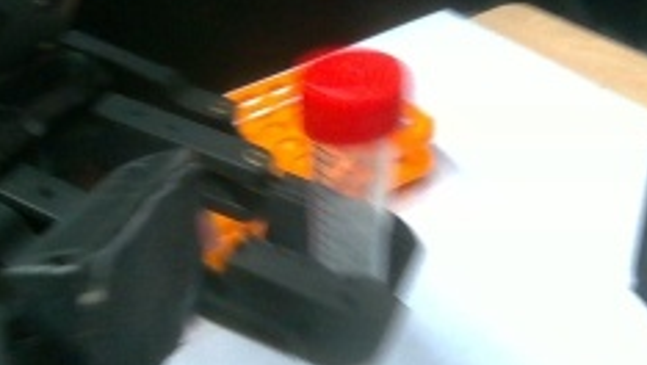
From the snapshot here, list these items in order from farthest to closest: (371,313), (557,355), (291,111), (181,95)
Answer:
(291,111), (557,355), (181,95), (371,313)

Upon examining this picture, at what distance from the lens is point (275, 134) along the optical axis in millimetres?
391

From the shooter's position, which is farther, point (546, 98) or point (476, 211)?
point (546, 98)

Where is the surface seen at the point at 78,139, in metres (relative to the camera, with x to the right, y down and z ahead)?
(-0.066, -0.012, 0.167)

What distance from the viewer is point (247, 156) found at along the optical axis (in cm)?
16.4

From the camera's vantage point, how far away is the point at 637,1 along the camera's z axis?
56.23 inches

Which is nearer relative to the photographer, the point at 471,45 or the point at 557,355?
the point at 557,355

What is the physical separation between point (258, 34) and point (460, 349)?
91.3 cm

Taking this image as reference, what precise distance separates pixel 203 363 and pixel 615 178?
0.278 meters

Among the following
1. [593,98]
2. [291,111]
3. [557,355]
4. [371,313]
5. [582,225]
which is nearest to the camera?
[371,313]

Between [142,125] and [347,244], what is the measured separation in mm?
72

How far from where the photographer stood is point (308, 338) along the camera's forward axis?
0.436 feet

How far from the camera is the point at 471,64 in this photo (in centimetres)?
51.7

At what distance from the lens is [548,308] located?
0.316m

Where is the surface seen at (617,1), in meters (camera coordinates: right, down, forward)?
(0.748, -0.460, 1.460)

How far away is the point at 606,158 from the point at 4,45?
1.207ft

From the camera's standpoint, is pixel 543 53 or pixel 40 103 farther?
pixel 543 53

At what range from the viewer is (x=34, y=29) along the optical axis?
161mm

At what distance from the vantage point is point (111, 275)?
0.069 meters

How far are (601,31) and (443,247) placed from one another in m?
1.389

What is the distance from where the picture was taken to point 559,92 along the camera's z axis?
18.39 inches

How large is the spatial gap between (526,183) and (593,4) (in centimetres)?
133.3

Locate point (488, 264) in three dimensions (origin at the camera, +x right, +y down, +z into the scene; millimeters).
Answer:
(95, 47, 345)
